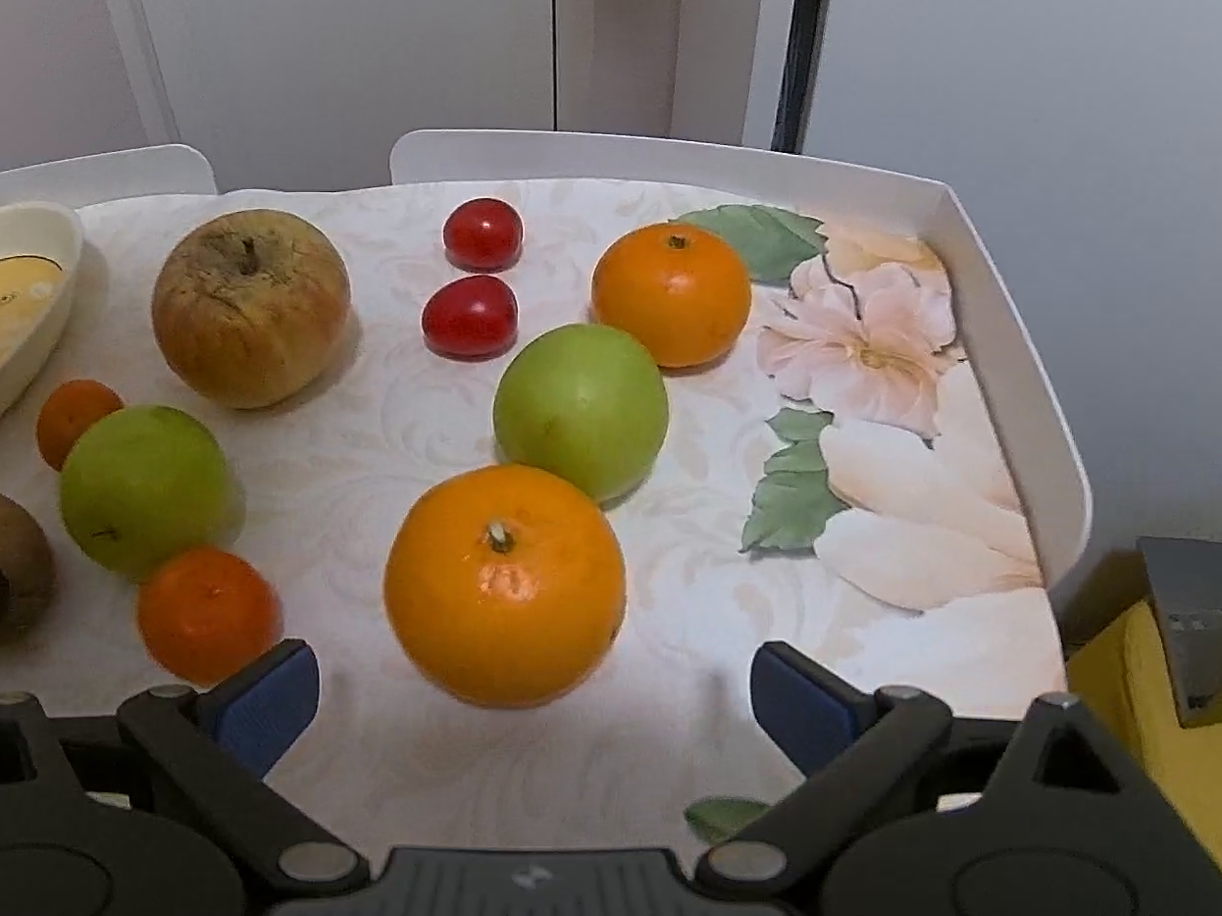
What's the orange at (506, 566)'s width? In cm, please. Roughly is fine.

About 6 cm.

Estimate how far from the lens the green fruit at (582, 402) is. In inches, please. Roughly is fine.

Around 8 in.

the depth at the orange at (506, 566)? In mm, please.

Somewhere near 162 mm.

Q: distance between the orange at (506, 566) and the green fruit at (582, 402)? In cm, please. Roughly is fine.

Best guess: 6 cm.

